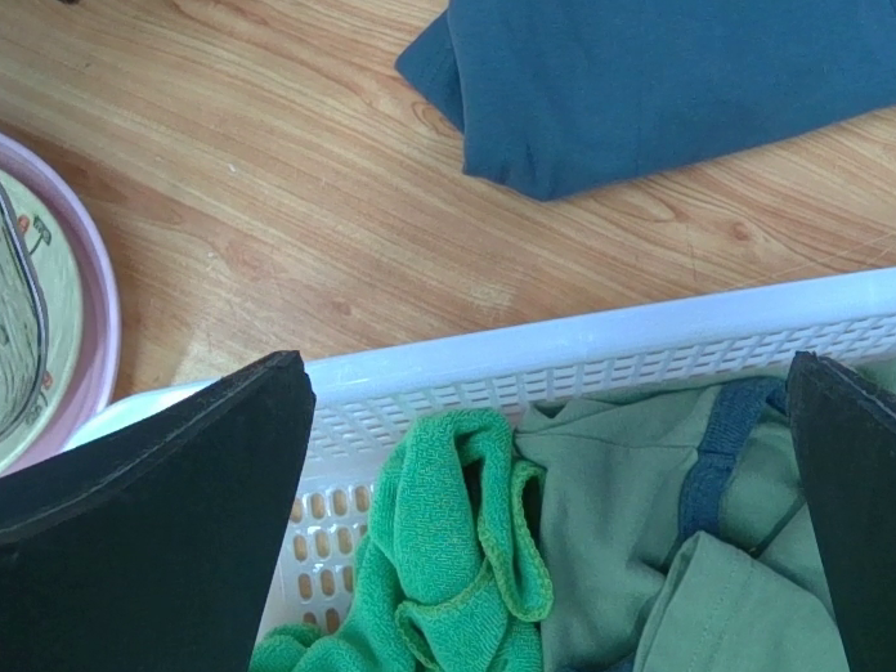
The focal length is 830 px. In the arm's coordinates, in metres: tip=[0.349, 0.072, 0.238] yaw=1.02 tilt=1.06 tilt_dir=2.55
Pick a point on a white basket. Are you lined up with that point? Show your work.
White basket: at (744, 321)
Spot straight below the gripper: (524, 399)
Offset right in the image ≈ 0.071 m
Offset up in the image ≈ 0.024 m
Image right, in the arm's axes = (cos(yaw), sin(yaw)) = (cos(1.02), sin(1.02)) = (0.523, 0.852)
Image up, in the arm's axes = (-sin(yaw), cos(yaw)) = (-0.852, 0.523)
Move = offset right × image right + offset up × image up = 0.071 × (0.523, 0.852) + 0.024 × (-0.852, 0.523) = (0.017, 0.073) m
New position = tip + move = (0.349, 0.072) + (0.017, 0.073) = (0.366, 0.145) m
Length of the move = √(0.017² + 0.073²) = 0.075 m
Lined up (within 0.02 m)? 0.075 ≥ 0.02, so no
